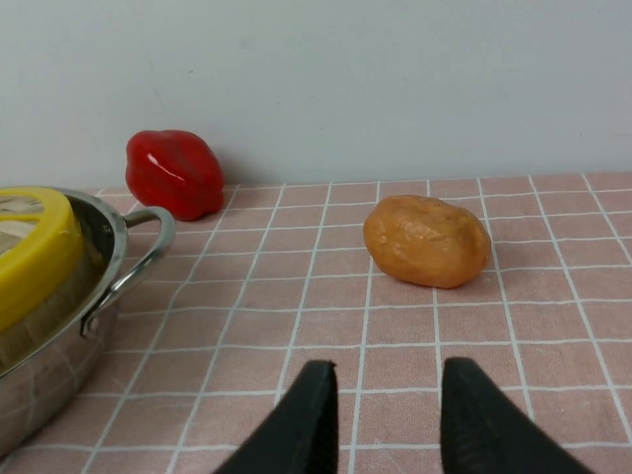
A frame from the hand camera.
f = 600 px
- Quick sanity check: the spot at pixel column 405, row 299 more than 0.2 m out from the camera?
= Yes
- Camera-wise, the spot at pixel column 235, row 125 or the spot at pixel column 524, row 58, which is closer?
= spot at pixel column 524, row 58
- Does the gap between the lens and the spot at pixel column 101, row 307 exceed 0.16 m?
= Yes
